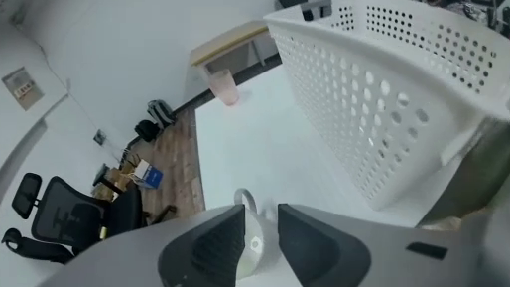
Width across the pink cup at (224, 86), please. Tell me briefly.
The pink cup at (224, 86): about 7.0 cm.
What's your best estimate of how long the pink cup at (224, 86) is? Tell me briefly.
I'd put the pink cup at (224, 86) at 11.1 cm.
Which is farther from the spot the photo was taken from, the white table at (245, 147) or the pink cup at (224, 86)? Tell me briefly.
The pink cup, it's more distant.
